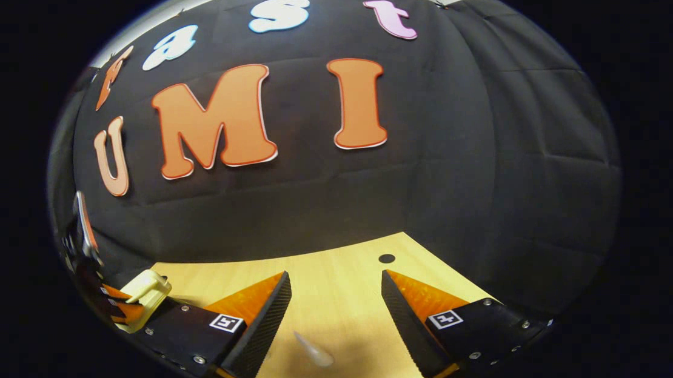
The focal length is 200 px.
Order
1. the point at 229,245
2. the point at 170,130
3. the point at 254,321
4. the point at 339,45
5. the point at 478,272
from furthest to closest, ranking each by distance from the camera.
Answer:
the point at 478,272
the point at 229,245
the point at 339,45
the point at 170,130
the point at 254,321

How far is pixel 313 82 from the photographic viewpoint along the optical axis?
451mm

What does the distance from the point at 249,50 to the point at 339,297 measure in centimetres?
79.7

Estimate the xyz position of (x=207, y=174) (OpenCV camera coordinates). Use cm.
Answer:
(-35.6, -4.5, 45.1)

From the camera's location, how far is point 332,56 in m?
0.436

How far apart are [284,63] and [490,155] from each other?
735mm

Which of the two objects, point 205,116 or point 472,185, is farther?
point 472,185

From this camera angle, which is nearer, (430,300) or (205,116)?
(430,300)

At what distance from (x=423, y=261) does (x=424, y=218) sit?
0.822ft

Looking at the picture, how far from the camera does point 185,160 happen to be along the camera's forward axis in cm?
41.3

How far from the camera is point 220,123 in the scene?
40.9cm

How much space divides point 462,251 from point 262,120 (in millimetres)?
939

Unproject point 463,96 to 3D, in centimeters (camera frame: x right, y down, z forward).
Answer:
(46.1, -37.7, 51.6)

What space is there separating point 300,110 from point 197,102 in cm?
28.9

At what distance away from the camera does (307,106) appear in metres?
0.470

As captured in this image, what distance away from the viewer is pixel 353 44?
436 millimetres

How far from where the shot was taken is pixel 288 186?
0.533 m

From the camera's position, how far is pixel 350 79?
474mm

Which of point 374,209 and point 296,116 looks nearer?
point 296,116

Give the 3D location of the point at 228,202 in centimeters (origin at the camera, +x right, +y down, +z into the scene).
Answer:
(-31.1, 4.5, 50.3)

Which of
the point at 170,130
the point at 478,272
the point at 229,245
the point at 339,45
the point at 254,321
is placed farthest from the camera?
the point at 478,272

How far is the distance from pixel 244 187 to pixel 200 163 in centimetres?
15.2

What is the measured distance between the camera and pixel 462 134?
58.3cm
